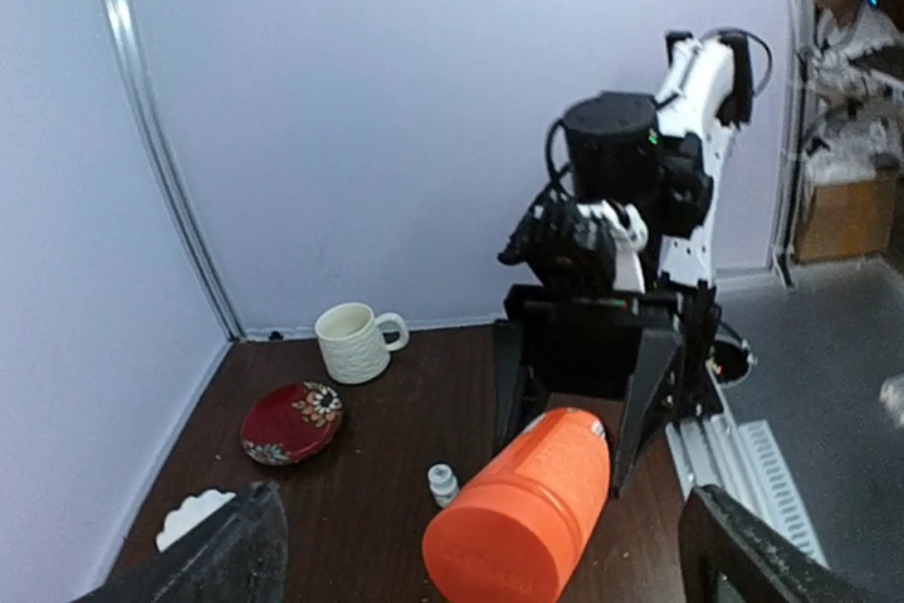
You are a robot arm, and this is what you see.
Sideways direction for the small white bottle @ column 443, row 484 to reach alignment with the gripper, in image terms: right.
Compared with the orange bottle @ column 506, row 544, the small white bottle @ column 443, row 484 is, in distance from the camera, farther.
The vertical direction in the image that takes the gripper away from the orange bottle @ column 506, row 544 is up.
